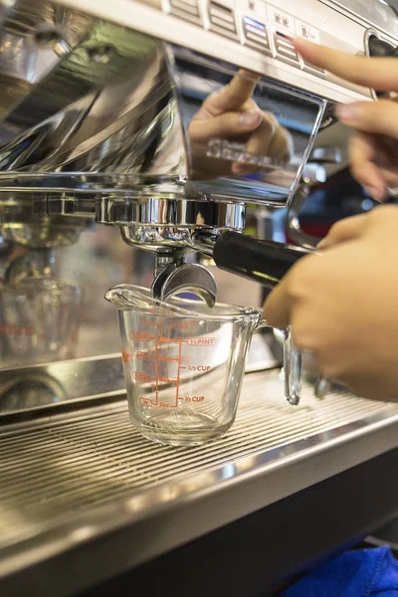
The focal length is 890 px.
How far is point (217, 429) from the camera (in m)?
0.576
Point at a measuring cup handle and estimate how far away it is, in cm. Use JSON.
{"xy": [290, 365], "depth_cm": 57.9}
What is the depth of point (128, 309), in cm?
56.6
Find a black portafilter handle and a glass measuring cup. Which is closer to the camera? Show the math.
Black portafilter handle: pixel (255, 257), depth ≈ 45.4 cm
Glass measuring cup: pixel (187, 364), depth ≈ 58.1 cm
Compare the depths: 45.4 < 58.1
Answer: black portafilter handle
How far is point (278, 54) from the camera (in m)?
0.472
